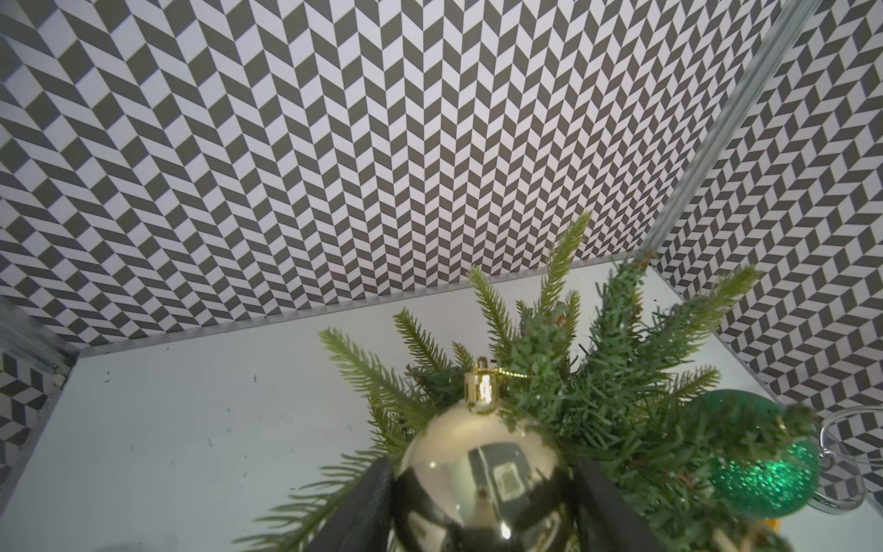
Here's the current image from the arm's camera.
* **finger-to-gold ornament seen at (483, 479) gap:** 1.7 centimeters
